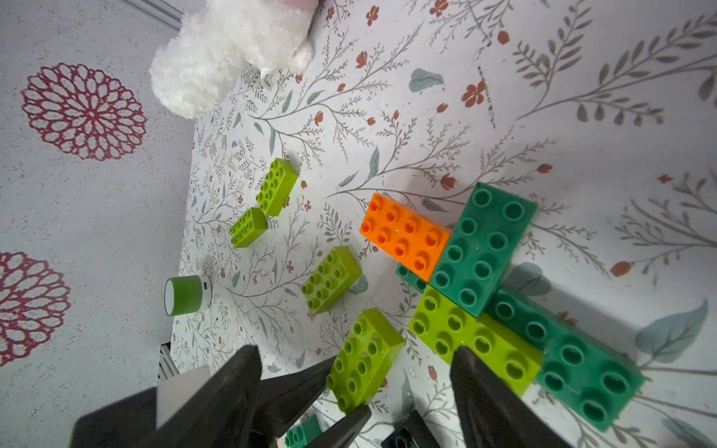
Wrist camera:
The oblong orange studded brick at (412,238) has a width of 0.032 m.
